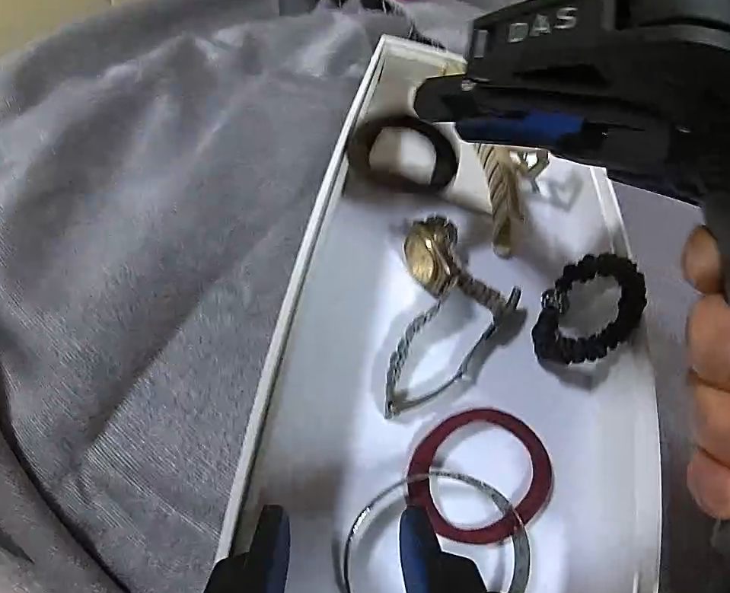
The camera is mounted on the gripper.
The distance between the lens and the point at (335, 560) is 0.129 m.
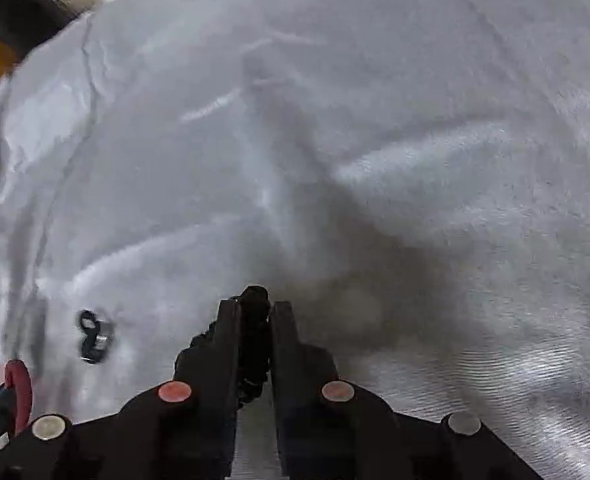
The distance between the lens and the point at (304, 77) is 0.269 m.
